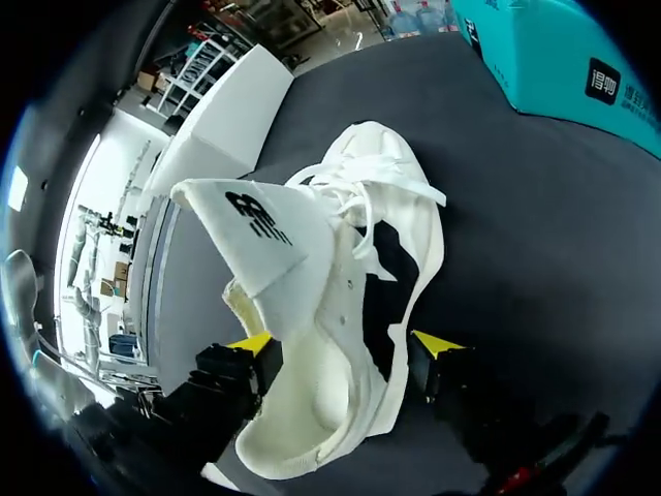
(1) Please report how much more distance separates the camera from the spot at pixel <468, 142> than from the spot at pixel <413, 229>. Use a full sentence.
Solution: Along the optical axis, the spot at pixel <468, 142> lies beyond the spot at pixel <413, 229> by 3.5cm.
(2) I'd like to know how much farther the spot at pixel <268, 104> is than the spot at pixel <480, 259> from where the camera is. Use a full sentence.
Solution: Relative to the camera, the spot at pixel <268, 104> is deeper than the spot at pixel <480, 259> by 19.3cm.
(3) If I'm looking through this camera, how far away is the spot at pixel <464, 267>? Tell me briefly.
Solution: The spot at pixel <464, 267> sits 15.4cm from the camera.
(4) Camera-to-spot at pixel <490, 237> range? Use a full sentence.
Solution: The estimated depth of the spot at pixel <490, 237> from the camera is 14.8cm.
